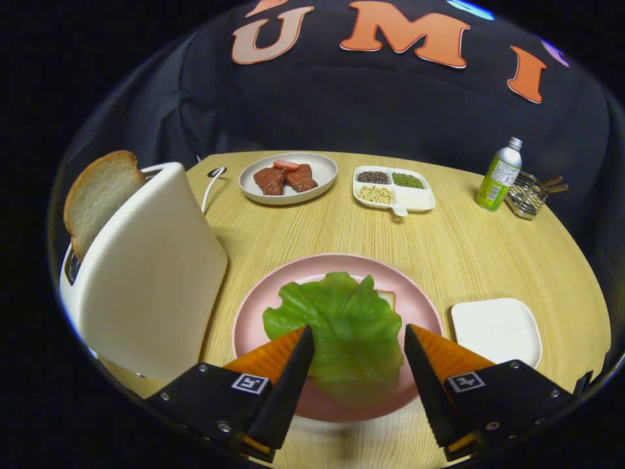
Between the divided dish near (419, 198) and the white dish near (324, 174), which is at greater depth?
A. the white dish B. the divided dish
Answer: A. the white dish
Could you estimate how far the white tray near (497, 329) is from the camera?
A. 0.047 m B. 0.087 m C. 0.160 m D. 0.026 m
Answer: C. 0.160 m
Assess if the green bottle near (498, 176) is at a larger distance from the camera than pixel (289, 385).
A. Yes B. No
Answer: A. Yes
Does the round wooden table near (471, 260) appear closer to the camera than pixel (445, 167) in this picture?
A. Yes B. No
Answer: A. Yes
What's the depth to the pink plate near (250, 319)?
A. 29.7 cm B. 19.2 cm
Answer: B. 19.2 cm
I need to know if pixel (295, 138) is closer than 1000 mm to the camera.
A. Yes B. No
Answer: A. Yes
